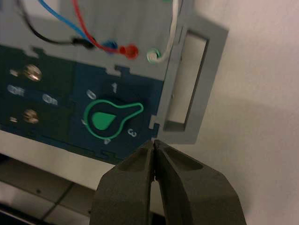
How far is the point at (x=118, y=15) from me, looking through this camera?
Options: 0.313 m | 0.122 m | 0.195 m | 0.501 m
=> 0.195 m
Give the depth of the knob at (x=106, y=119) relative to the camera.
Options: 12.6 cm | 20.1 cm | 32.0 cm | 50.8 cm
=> 20.1 cm
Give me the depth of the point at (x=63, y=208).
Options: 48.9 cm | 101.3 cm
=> 48.9 cm
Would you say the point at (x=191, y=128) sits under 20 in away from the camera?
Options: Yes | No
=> Yes
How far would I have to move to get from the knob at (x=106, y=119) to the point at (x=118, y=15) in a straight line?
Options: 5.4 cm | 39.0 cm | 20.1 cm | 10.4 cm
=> 10.4 cm
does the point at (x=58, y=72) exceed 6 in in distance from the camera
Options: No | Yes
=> Yes
